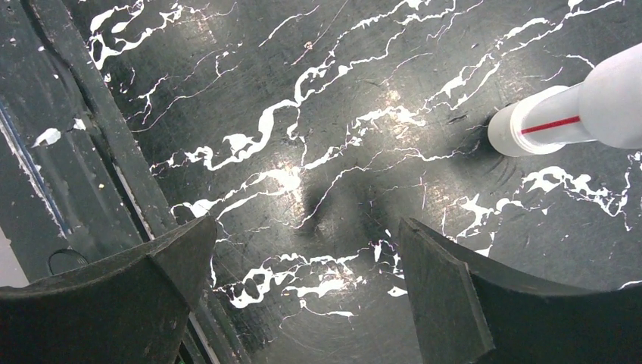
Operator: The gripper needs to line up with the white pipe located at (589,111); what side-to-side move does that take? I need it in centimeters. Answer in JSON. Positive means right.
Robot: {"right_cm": 10.2}
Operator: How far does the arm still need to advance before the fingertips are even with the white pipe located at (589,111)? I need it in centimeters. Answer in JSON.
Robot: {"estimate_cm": 0.9}
